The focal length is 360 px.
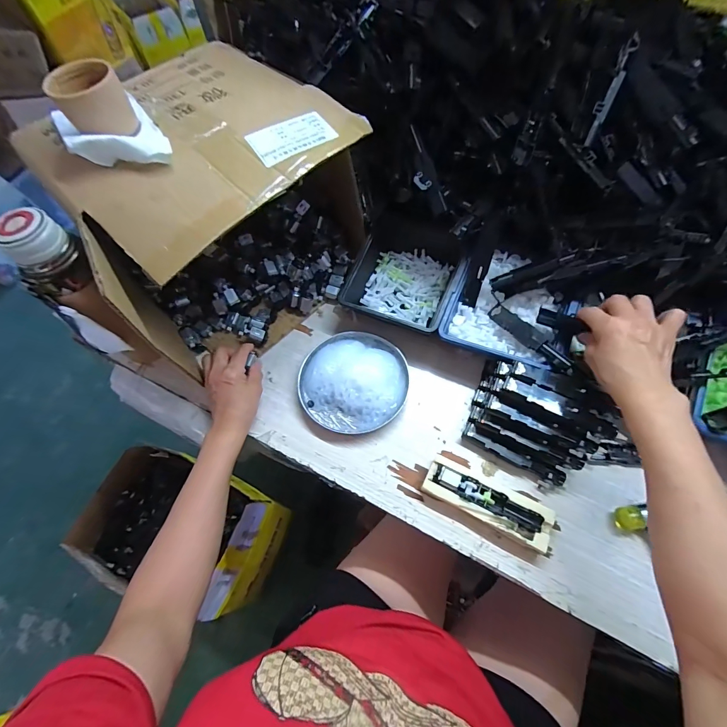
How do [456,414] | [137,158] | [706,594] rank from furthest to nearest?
[456,414] > [137,158] > [706,594]

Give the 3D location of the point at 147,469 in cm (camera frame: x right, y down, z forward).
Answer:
(-47.4, 23.4, 78.8)

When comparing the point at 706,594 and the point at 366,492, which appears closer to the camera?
the point at 706,594

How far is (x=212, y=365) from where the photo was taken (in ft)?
1.50

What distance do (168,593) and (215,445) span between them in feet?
0.49

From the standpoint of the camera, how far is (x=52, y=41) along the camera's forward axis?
1279 millimetres

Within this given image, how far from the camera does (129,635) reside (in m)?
0.29

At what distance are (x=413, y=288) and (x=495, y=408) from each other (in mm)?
223

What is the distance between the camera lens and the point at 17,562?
110.6 cm

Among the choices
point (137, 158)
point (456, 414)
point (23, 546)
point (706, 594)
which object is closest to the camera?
point (706, 594)

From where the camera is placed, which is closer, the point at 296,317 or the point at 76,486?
the point at 296,317

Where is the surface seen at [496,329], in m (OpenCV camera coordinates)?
(0.175, -0.045, 0.472)

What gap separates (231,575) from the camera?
0.69 m

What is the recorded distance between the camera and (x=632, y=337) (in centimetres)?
33.6

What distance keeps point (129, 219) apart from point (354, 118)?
0.868 ft

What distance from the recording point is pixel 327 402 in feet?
1.56

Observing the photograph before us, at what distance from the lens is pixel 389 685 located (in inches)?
10.44

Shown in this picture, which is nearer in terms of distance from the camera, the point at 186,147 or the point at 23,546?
the point at 186,147

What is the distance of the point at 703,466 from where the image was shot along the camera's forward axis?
10.88 inches

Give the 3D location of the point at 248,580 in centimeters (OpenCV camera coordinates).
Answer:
(-25.3, 47.8, 78.6)

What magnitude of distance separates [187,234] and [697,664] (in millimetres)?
519

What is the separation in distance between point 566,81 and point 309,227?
37.5cm

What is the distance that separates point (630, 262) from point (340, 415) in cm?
38.4
